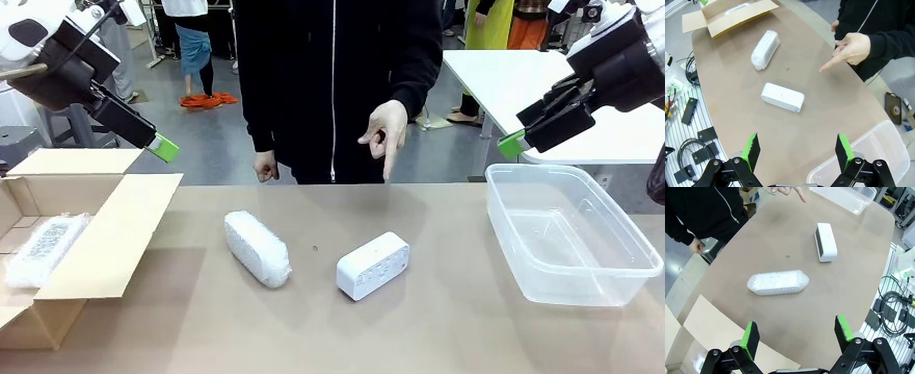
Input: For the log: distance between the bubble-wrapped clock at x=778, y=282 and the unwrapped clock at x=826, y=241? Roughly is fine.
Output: 21 cm
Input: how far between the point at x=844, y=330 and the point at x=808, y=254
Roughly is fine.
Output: 42 cm
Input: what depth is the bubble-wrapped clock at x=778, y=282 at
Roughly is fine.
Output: 40 cm
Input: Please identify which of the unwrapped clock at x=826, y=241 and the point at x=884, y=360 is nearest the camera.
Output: the point at x=884, y=360
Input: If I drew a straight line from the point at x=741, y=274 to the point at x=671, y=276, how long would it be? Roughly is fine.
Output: 167 cm
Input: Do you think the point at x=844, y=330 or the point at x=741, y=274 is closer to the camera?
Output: the point at x=844, y=330
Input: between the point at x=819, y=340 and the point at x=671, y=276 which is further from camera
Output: the point at x=671, y=276
